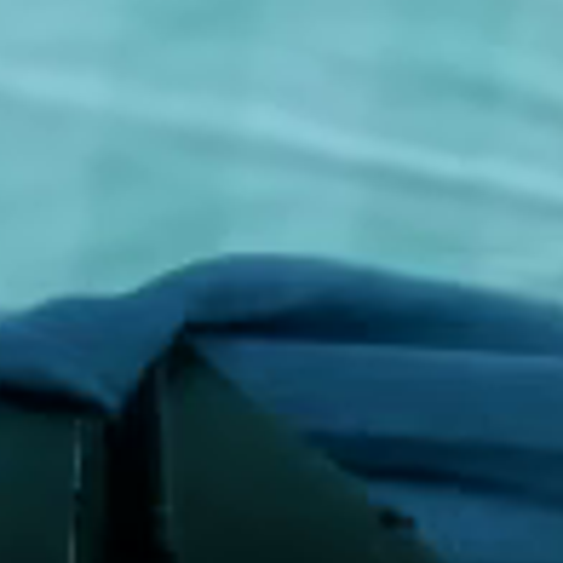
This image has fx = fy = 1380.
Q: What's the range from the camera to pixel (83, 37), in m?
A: 0.376 meters or so.
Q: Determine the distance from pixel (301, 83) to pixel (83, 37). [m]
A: It's about 0.065 meters.
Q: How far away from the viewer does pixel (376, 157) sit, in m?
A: Looks like 0.403 meters.
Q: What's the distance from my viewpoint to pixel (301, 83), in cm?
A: About 39.7 centimeters from the camera.
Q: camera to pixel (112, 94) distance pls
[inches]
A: Roughly 14.9 inches.
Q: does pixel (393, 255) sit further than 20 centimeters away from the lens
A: Yep.
